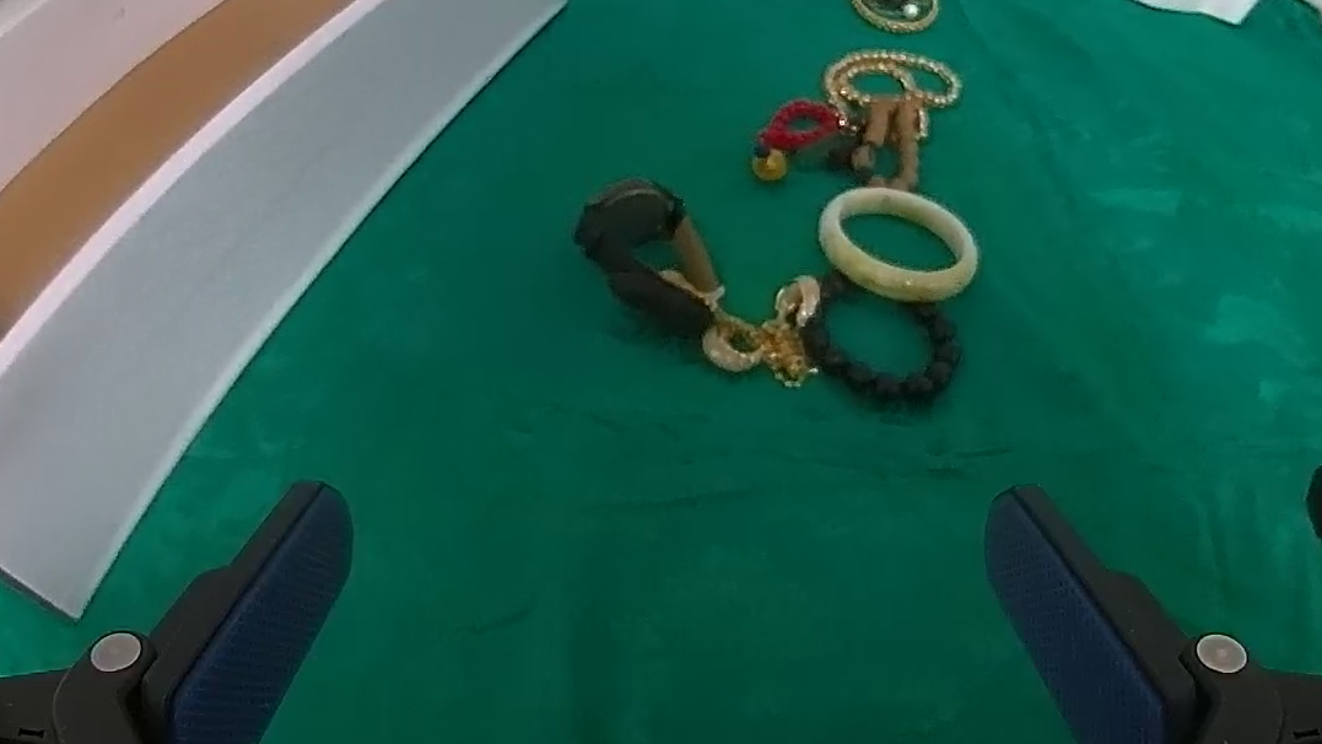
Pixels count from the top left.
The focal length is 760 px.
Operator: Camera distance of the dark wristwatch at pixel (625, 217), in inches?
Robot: 13 inches, roughly.
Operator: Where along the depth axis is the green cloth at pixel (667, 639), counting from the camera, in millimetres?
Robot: Somewhere near 223 millimetres.
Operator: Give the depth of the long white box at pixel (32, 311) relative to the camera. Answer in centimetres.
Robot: The depth is 19 centimetres.
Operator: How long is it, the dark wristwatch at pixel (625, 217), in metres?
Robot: I'd guess 0.08 metres.
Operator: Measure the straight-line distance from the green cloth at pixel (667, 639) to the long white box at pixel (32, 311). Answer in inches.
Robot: Just about 9 inches.
